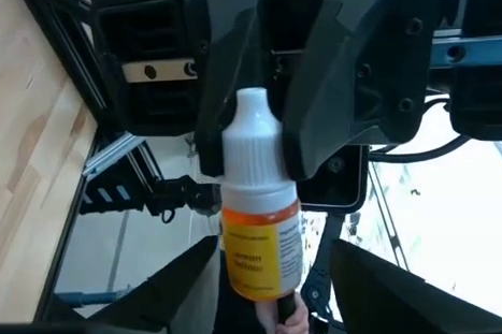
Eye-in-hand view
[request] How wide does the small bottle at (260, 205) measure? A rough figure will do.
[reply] 16 mm
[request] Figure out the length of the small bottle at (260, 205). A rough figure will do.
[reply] 47 mm
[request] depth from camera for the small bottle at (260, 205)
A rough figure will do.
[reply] 72 mm
